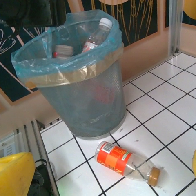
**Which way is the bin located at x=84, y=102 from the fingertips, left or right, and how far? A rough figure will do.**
6 cm left

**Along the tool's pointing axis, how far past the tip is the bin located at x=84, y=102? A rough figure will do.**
Approximately 27 cm

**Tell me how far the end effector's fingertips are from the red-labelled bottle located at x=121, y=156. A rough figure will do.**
Approximately 31 cm

